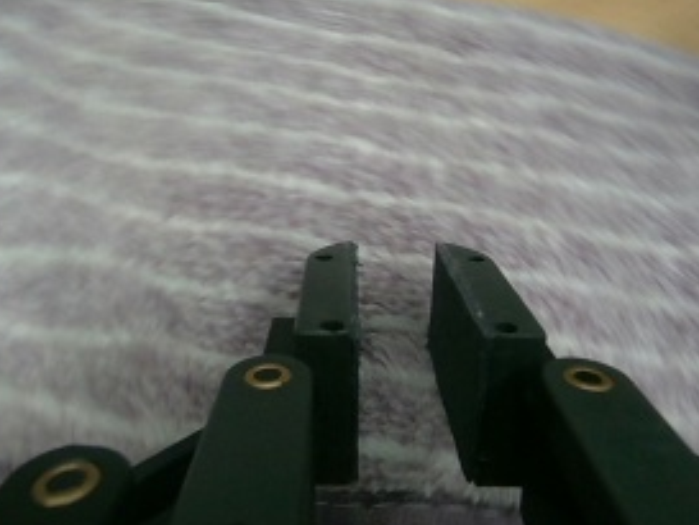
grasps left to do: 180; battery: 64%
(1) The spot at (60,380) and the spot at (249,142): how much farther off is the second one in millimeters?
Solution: roughly 43 millimetres
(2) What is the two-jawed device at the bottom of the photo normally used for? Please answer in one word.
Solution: Gripping
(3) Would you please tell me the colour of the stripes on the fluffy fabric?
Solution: White or pale grey
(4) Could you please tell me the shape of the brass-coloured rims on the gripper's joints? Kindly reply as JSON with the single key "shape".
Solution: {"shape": "round"}
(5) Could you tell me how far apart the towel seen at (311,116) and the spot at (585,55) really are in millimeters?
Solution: roughly 82 millimetres
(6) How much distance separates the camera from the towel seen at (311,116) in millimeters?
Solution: roughly 143 millimetres
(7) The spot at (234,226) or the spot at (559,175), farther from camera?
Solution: the spot at (559,175)
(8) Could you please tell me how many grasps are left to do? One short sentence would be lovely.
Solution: There are 180 grasps left to do.
